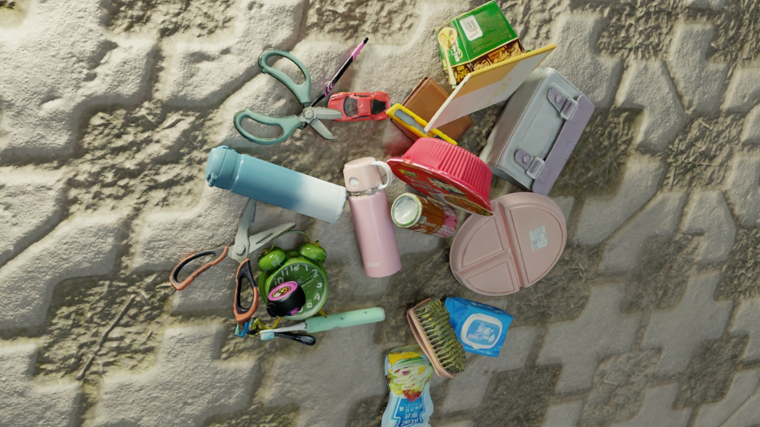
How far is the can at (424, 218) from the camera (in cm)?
92.0
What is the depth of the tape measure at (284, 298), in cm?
84.7
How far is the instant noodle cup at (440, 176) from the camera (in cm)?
88.4
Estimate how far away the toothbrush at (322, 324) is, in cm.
94.5
